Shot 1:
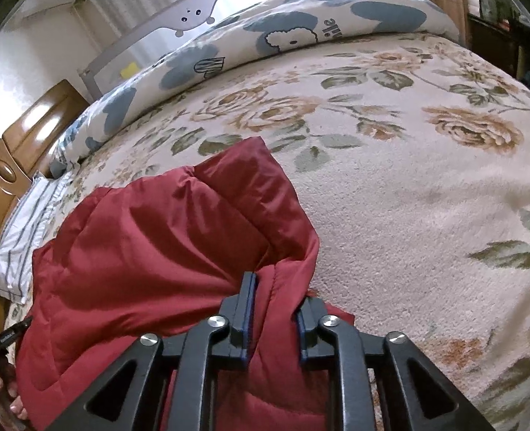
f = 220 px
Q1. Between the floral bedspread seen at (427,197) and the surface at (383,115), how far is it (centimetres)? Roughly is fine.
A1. About 14 cm

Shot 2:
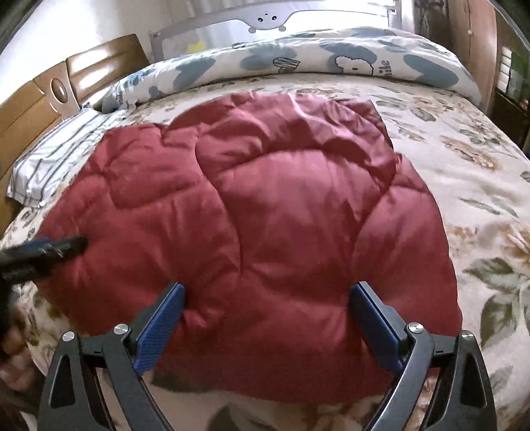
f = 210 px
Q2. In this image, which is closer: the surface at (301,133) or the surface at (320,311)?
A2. The surface at (320,311)

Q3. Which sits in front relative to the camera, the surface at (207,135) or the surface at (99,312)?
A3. The surface at (99,312)

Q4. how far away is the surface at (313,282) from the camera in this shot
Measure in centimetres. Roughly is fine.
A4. About 10 cm

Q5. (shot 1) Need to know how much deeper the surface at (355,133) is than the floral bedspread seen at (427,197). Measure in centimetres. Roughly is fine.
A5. About 8 cm

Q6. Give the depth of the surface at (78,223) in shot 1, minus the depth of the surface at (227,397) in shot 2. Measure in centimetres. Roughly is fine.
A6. 4 cm

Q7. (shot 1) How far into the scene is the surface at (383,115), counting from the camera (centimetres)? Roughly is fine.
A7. About 24 cm

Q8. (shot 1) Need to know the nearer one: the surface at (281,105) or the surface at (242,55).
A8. The surface at (281,105)

